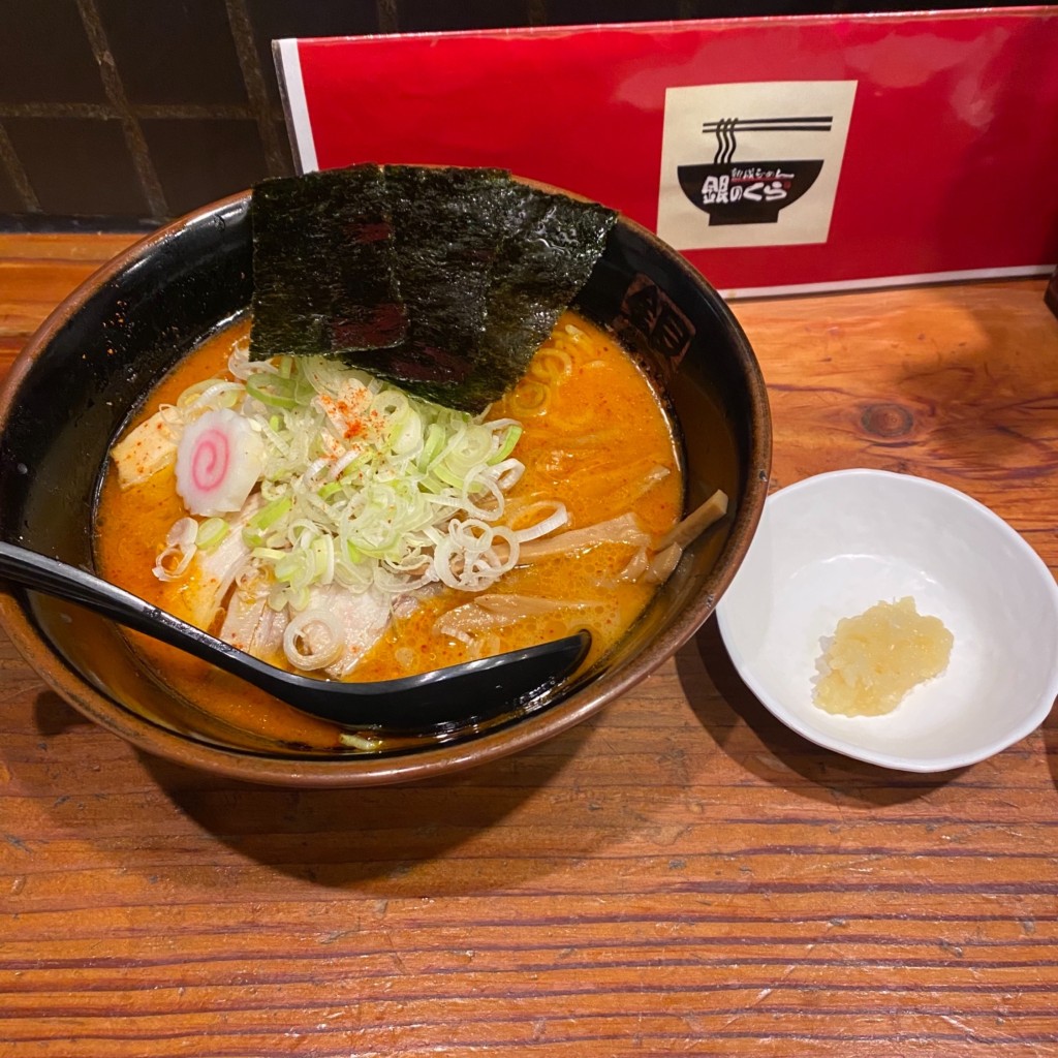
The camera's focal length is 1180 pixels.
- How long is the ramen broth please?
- Around 6.5 inches long.
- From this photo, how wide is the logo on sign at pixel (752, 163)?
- Probably around 2.3 inches.
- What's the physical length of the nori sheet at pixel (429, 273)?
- Probably 3.8 inches.
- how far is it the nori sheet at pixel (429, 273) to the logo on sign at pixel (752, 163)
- Looks like 4.9 inches.
